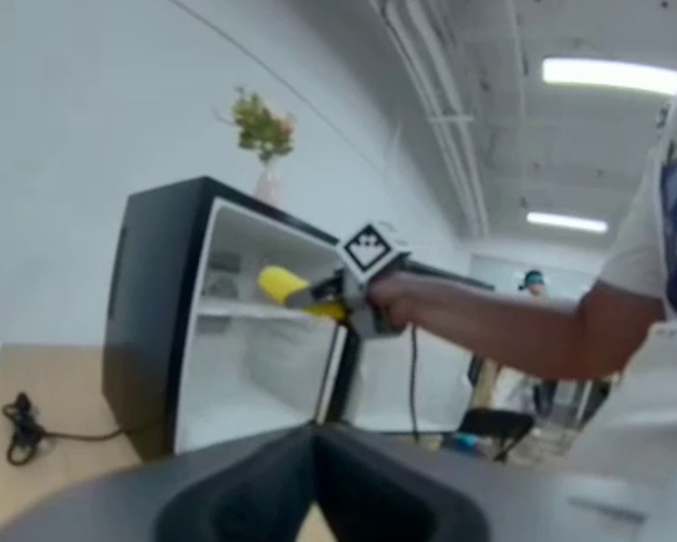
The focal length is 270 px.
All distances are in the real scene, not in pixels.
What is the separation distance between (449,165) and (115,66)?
10.167ft

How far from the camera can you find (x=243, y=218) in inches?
15.91

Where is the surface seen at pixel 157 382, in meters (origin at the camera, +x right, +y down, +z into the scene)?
(-0.248, 0.153, 0.314)

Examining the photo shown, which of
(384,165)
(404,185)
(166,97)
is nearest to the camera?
(166,97)

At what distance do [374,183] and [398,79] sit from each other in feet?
4.023

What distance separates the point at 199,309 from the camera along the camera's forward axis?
0.382 m

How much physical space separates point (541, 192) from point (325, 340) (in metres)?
5.471

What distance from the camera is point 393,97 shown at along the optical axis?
7.836ft

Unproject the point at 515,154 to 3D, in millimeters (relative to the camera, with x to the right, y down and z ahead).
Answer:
(2758, -1825, 3814)

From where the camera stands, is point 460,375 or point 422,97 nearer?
point 460,375

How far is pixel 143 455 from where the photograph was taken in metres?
0.337

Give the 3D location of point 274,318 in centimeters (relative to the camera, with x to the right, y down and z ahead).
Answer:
(-17.3, 12.9, 72.4)

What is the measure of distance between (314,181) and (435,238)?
2.887 meters

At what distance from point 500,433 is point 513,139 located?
404.6cm

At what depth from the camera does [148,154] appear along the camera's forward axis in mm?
826

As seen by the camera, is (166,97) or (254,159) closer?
(166,97)

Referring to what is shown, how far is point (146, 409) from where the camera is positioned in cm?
32.8

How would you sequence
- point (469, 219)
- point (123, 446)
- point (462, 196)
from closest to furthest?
1. point (123, 446)
2. point (462, 196)
3. point (469, 219)

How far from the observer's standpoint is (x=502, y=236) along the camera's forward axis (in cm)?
489.5

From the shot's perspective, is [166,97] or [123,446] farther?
[166,97]

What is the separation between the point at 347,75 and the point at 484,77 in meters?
2.104

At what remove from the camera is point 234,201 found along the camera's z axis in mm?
360

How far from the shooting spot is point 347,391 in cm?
60.7
